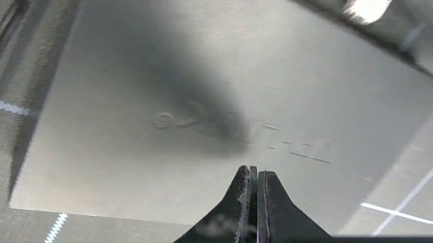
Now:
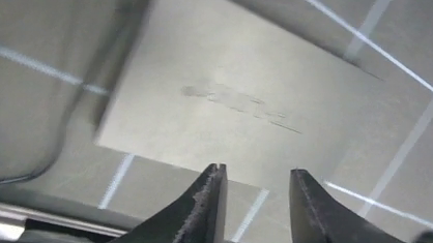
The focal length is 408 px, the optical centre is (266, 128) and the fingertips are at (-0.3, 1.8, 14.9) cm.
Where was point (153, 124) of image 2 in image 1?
[107, 170]
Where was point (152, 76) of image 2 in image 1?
[101, 100]
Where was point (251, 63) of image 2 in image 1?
[267, 74]
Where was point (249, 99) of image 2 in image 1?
[260, 126]
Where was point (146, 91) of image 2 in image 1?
[91, 124]
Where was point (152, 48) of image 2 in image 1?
[100, 41]
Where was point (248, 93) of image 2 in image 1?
[258, 117]
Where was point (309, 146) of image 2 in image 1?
[339, 177]
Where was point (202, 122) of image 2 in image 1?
[187, 162]
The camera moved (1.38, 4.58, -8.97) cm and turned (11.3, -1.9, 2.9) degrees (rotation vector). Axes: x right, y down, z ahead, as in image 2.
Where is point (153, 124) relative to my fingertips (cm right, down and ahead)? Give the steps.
Same point in image 1: (107, 170)
Lens distortion: small
Without the rotation = (107, 170) rotated by (-11.3, 1.9, -2.9) degrees = (120, 261)
Parallax in y = 261 - 124 = 137 px
Pixels from centre = 261 - 128 = 133 px
Depth = (focal length · move down - pixels from centre · move ahead) / parallax = (408 · 4.58 - 133 · (-8.97)) / 137 = (1868.64 - (-1193.01)) / 137 = 3061.65 / 137 = 22.3 cm
Right of the camera = (x - centre x) · depth / focal length = (153 - 266) · 22.3 / 408 = -6.2 cm
Down from the camera = (y - centre y) · depth / focal length = (124 - 128) · 22.3 / 408 = -0.2 cm
Offset = (right, down, depth) - fingertips = (-6.2, -0.2, 22.3) - (-0.3, 1.8, 14.9) = (-5.9, -2.0, 7.4) cm
Between the fingers? no
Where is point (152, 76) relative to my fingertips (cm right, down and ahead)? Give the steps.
Same point in image 1: (101, 100)
Lens distortion: small
Without the rotation = (101, 100) rotated by (-11.3, 1.9, -2.9) degrees = (116, 189)
Parallax in y = 189 - 76 = 113 px
Pixels from centre = 189 - 128 = 61 px
Depth = (focal length · move down - pixels from centre · move ahead) / parallax = (408 · 4.58 - 61 · (-8.97)) / 113 = (1868.64 - (-547.17)) / 113 = 2415.81 / 113 = 21.4 cm
Right of the camera = (x - centre x) · depth / focal length = (152 - 266) · 21.4 / 408 = -6.0 cm
Down from the camera = (y - centre y) · depth / focal length = (76 - 128) · 21.4 / 408 = -2.7 cm
Offset = (right, down, depth) - fingertips = (-6.0, -2.7, 21.4) - (-0.3, 1.8, 14.9) = (-5.7, -4.5, 6.5) cm
Between the fingers? no
